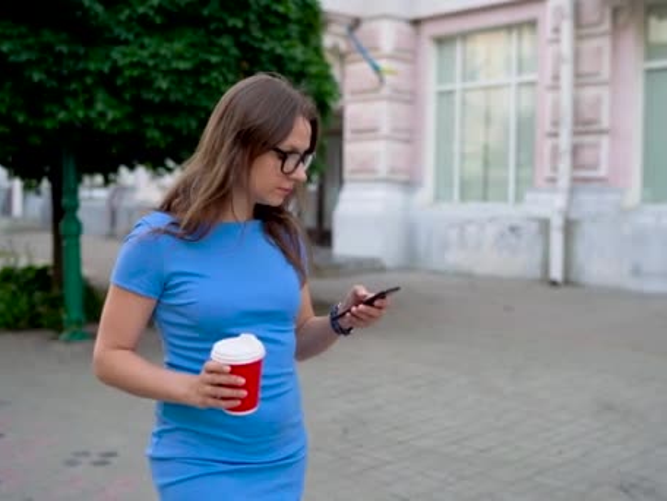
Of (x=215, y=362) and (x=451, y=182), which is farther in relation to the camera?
(x=451, y=182)

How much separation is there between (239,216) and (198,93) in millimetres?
5461

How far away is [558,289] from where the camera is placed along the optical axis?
1141 centimetres

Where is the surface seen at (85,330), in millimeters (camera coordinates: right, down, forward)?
(-2256, 726, 8165)

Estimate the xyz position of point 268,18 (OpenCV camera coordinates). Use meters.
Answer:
(-0.57, -2.04, 7.84)

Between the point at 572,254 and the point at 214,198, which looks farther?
the point at 572,254

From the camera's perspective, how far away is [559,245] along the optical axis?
1166 centimetres

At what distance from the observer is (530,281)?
1210 cm

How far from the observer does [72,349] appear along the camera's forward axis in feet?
24.7

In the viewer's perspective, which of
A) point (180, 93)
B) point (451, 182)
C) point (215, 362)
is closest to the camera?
point (215, 362)

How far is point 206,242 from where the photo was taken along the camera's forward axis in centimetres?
204

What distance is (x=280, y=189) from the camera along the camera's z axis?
2.10 meters

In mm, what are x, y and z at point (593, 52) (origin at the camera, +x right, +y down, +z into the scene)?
(3423, -2614, 11604)

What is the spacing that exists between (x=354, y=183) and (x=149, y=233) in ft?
41.1

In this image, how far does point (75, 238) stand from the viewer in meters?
7.93

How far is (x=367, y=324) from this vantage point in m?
2.30

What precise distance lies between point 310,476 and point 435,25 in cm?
1058

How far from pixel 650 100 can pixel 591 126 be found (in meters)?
0.80

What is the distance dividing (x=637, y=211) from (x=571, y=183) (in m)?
1.04

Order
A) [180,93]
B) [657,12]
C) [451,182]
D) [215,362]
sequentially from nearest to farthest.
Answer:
1. [215,362]
2. [180,93]
3. [657,12]
4. [451,182]

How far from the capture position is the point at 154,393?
1928mm

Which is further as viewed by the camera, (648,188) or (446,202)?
(446,202)

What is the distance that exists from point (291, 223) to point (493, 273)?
35.1 ft
